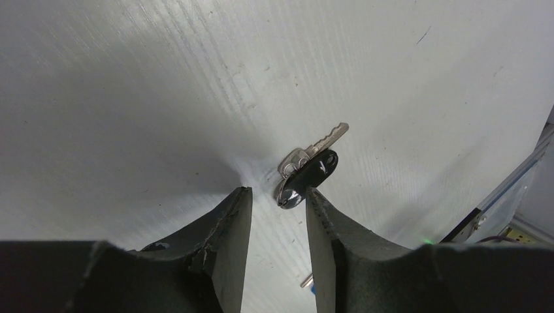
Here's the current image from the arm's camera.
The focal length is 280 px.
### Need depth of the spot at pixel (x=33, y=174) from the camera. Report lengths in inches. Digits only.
4.0

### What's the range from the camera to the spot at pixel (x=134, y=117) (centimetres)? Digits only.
11.2

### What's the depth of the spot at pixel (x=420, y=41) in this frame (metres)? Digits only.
0.184

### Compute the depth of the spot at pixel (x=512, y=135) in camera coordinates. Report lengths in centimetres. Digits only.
37.5

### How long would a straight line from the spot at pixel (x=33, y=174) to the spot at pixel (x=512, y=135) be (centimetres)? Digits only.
48.7

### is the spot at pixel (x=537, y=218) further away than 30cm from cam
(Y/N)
Y

